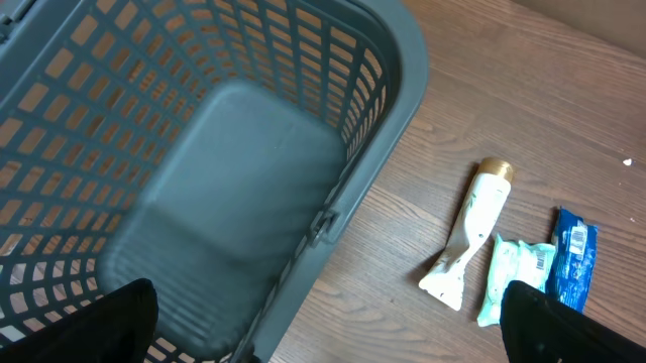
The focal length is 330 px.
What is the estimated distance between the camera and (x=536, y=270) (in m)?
0.434

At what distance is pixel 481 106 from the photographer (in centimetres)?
50.5

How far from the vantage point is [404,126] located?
186 millimetres

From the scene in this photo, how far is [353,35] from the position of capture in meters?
0.253

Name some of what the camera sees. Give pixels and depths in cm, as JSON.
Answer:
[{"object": "grey plastic lattice basket", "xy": [405, 61], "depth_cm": 20.1}]

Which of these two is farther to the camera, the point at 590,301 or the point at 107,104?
the point at 590,301

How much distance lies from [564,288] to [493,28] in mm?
403

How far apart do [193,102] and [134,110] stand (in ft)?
0.326

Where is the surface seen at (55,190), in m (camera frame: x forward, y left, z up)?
(0.339, 0.282, -0.008)

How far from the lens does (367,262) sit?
0.475m

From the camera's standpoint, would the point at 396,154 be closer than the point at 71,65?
No

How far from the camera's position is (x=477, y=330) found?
456 millimetres

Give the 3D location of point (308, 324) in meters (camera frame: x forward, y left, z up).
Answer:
(0.465, 0.024, -0.201)

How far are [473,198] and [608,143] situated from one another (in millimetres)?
240

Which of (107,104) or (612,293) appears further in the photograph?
(612,293)

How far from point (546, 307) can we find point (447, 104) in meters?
0.479

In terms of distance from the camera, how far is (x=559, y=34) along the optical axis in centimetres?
51.8

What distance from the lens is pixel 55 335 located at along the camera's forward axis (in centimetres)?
6.3
